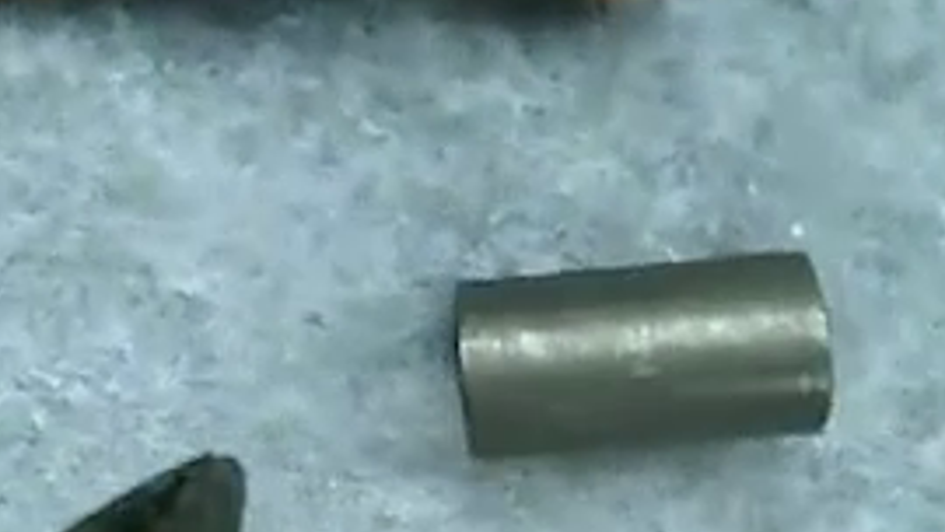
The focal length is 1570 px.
how wide the dark sleeve is? Report lengths in inches.
0.7 in
how long is the dark sleeve
Report lengths in inches.
1.4 in
Report the depth value at the dark sleeve. Report lengths in inches.
5.7 in
